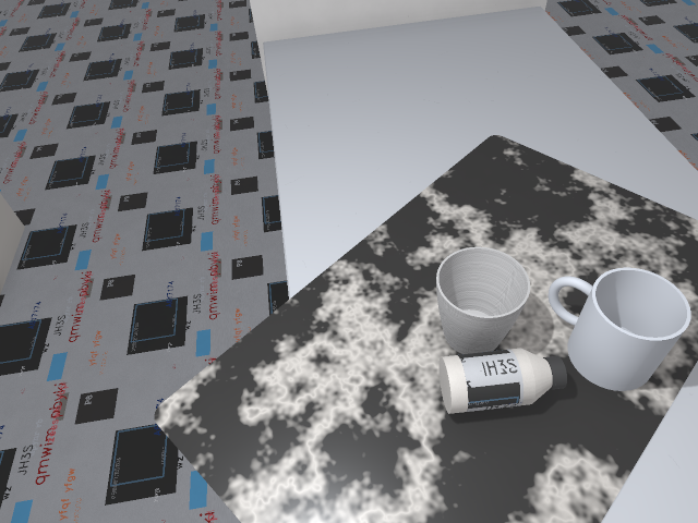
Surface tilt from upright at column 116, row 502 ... 90°
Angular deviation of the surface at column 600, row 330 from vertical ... 0°
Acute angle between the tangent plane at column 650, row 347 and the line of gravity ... 0°
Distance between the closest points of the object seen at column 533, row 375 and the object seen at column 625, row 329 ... 2.7cm
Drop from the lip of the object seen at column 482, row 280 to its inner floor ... 8.5cm
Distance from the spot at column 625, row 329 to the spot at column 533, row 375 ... 14.9cm
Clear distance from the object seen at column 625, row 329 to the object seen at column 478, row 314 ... 3.6cm
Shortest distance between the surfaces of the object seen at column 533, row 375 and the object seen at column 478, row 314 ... 0.9cm
